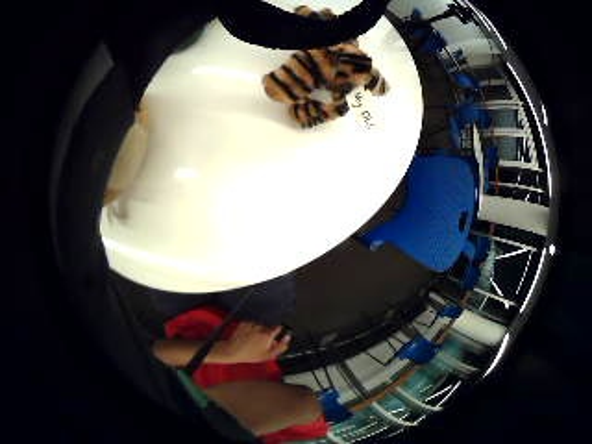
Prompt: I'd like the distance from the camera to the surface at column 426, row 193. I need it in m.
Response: 0.375 m.

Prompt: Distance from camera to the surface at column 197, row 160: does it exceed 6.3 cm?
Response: yes

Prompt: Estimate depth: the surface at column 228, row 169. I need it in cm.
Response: Looks like 13.2 cm.

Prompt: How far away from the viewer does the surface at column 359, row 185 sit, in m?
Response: Around 0.188 m.

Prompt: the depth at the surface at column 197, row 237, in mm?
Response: That's 129 mm.

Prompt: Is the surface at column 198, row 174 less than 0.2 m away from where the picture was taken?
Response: yes

